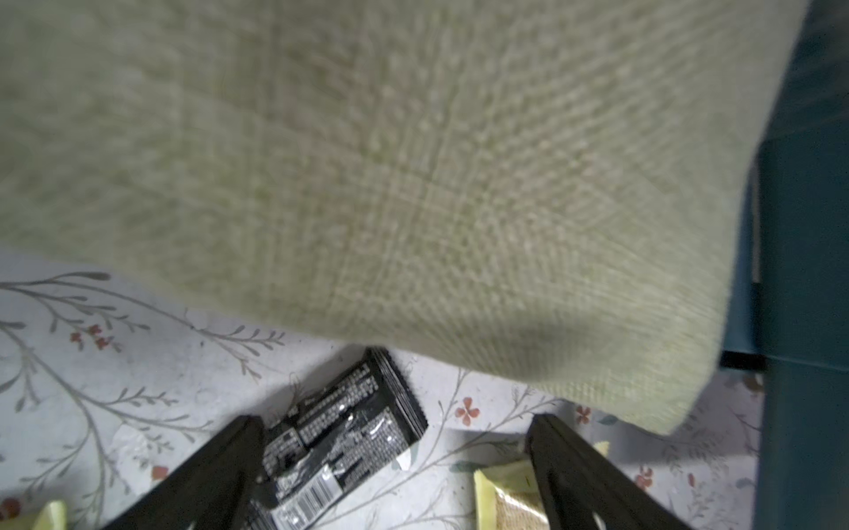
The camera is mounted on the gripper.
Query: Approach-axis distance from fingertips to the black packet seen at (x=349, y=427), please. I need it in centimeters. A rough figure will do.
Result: About 2cm.
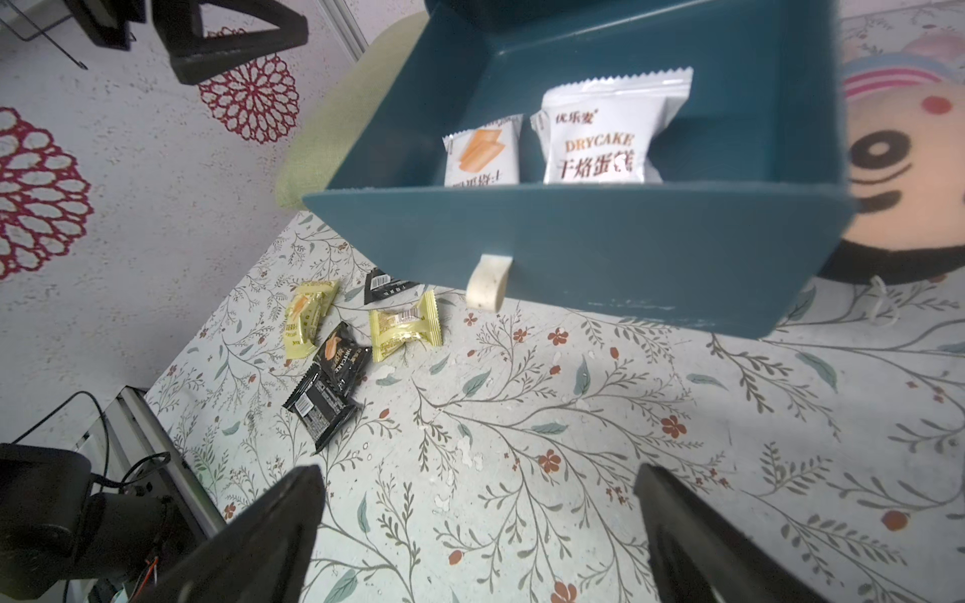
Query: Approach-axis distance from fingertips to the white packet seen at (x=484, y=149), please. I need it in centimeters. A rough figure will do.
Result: About 15cm.
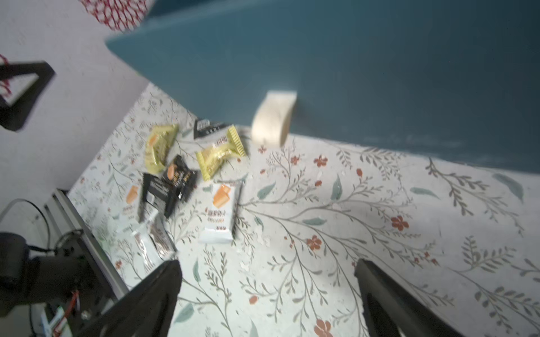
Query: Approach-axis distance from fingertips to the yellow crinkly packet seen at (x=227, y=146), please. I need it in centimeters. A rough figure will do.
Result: About 21cm.
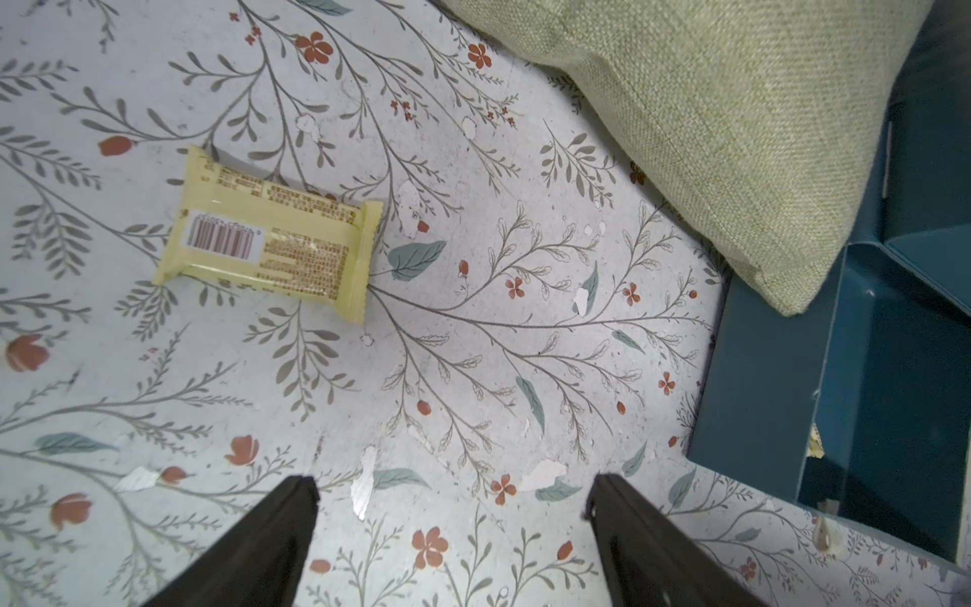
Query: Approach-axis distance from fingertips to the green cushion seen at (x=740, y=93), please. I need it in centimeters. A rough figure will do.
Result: About 9cm.
